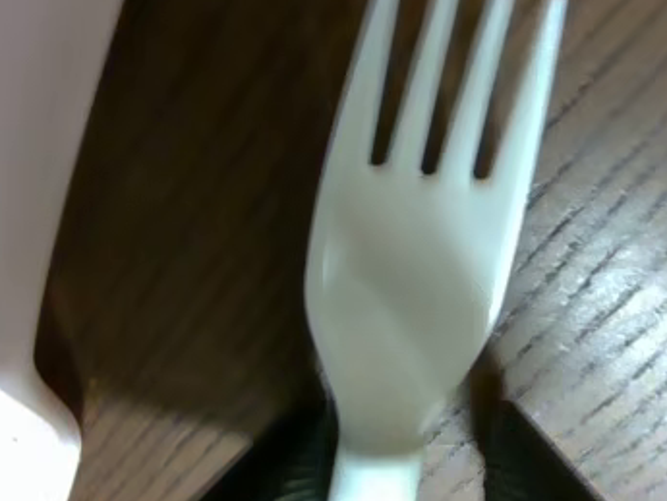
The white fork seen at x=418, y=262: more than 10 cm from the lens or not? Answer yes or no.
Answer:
no
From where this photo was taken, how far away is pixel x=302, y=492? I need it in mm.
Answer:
Roughly 85 mm from the viewpoint.
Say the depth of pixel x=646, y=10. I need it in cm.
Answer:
Close to 6.7 cm.
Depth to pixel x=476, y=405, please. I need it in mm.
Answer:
The depth is 95 mm.
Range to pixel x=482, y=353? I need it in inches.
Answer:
Depth: 3.6 in.
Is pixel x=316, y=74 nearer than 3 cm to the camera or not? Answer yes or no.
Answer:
no
